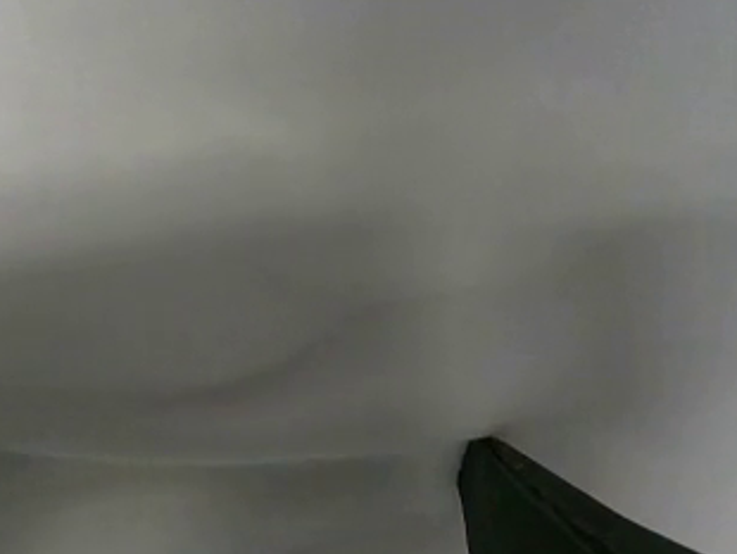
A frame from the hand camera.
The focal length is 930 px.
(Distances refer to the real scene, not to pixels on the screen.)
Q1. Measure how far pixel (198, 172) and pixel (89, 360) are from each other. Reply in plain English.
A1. Somewhere around 34 millimeters.

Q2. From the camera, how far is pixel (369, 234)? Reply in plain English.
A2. 136 millimeters, roughly.

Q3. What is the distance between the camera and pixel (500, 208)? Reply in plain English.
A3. Pixel (500, 208) sits about 137 millimeters away.

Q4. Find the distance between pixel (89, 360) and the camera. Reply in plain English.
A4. About 138 millimeters.

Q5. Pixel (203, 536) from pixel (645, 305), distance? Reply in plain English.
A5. roughly 79 millimeters

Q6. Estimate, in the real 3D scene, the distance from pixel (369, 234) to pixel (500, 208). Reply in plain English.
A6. I'd say 19 millimeters.

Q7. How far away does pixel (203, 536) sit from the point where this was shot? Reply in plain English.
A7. Roughly 151 millimeters.

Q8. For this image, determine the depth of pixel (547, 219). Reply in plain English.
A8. Approximately 139 millimeters.

